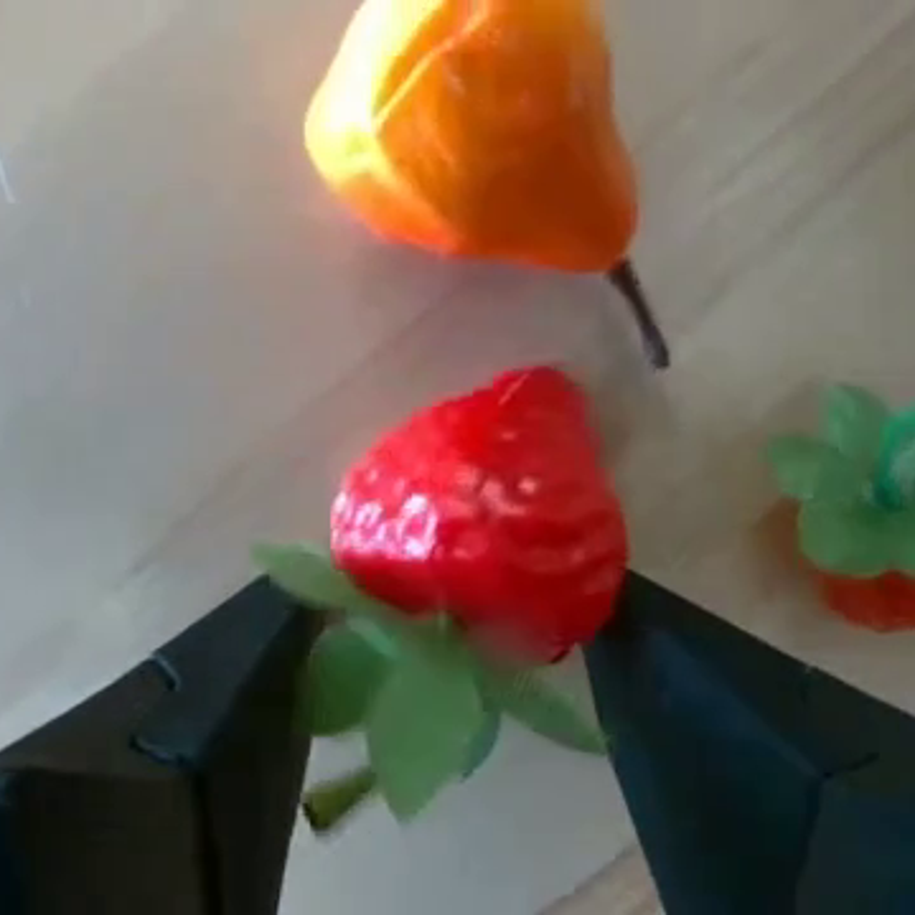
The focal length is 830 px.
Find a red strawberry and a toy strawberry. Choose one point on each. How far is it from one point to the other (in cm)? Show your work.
Red strawberry: at (476, 509), depth ≈ 8.2 cm
Toy strawberry: at (911, 484), depth ≈ 9.3 cm
Difference in the image plane ≈ 5.1 cm
Depth difference = 9.3 - 8.2 = 1.1 cm
Distance = sqrt(difference in the image plane^2 + depth difference^2) = sqrt(5.1^2 + 1.1^2) = 5.2 cm
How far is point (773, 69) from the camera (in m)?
0.099
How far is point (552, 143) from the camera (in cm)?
7.7
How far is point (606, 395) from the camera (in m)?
0.105
